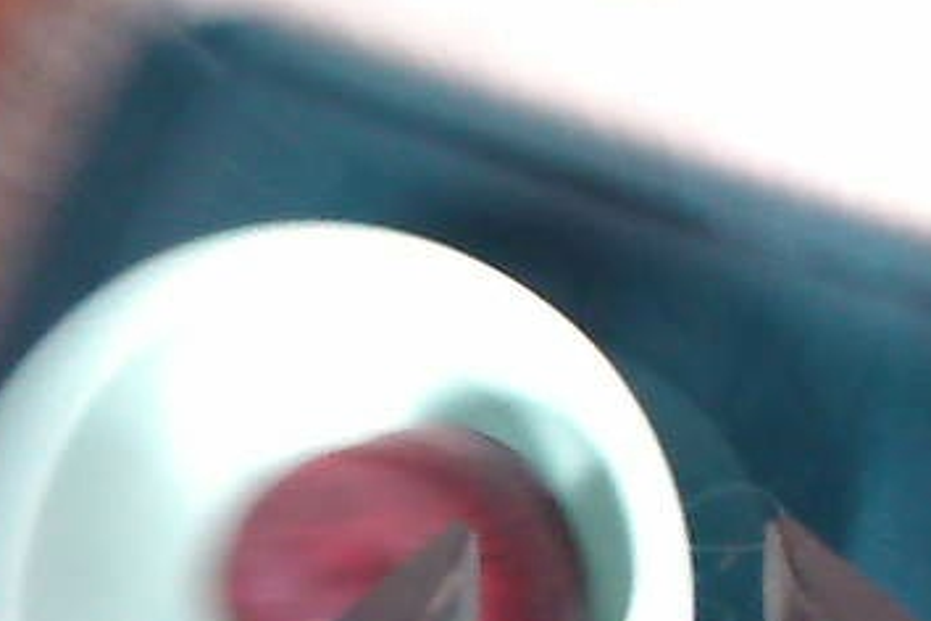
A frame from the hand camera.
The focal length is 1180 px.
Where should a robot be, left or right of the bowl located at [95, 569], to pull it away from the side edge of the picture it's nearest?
Right
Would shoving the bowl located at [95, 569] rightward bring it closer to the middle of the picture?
Yes
